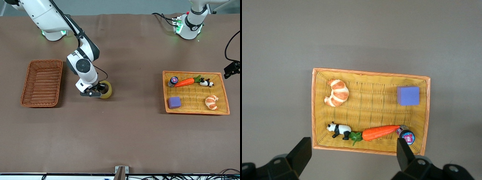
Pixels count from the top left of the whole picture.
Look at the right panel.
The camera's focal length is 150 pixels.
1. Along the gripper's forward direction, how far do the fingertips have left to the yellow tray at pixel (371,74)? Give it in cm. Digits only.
32.8
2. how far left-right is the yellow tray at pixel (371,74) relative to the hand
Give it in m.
right 0.037
